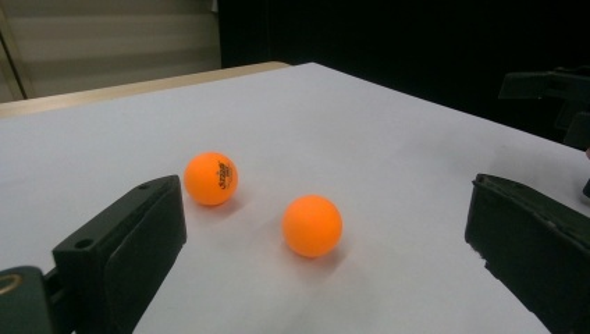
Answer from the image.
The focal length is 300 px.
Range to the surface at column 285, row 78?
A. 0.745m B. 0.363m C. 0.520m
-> C.
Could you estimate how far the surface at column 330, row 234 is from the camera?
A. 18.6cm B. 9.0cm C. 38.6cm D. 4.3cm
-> A.
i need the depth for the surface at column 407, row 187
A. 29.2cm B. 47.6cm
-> A.
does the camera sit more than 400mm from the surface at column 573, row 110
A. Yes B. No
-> B.
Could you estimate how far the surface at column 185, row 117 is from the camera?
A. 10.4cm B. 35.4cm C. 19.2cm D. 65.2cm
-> B.
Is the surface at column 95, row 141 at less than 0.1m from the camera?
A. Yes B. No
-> B.
